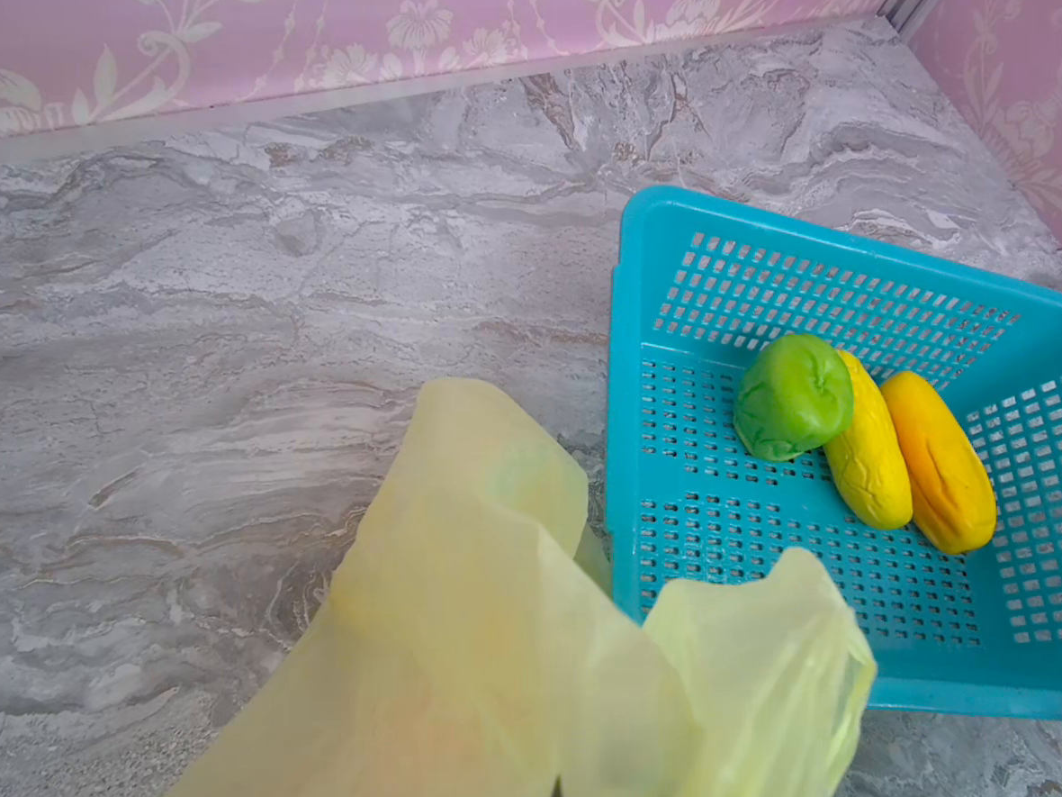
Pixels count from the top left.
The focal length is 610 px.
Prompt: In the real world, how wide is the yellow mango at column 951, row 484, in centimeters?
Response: 4.6 cm.

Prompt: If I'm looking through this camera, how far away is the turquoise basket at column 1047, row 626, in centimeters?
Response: 40.9 cm.

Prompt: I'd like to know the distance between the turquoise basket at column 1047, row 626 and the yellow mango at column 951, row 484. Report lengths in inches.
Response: 4.2 in.

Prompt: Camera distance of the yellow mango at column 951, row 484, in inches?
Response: 16.5 in.

